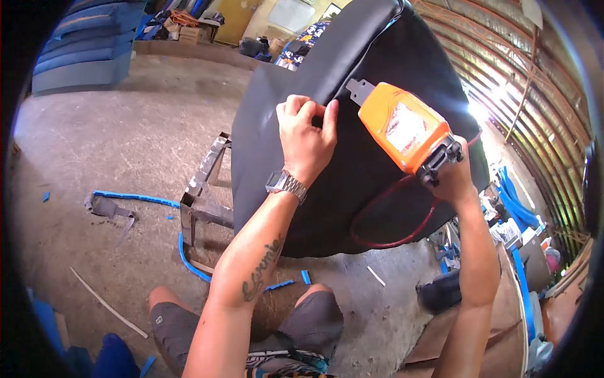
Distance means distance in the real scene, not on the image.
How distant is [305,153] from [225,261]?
17.8 cm

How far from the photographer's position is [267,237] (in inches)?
9.57

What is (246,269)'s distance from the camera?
0.227 m

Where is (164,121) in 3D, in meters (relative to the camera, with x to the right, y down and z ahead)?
(-1.151, -0.547, 1.206)

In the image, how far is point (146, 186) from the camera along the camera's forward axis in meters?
0.816

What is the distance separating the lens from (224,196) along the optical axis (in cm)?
109.2

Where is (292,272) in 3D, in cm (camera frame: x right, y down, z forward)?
(-6.8, 45.9, 97.5)

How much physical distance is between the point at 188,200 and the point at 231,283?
0.474 m

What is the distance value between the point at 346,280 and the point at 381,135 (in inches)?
45.08

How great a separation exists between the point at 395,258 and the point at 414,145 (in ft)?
5.544

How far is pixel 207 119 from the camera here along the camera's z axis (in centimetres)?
151.8

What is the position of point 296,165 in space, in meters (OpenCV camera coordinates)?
(-0.012, -0.030, 0.257)

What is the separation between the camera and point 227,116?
169.7cm

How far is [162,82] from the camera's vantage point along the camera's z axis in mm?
1743

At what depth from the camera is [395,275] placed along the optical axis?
1.355 m

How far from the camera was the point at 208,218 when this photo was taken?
1.957ft

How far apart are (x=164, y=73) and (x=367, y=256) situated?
341.2cm
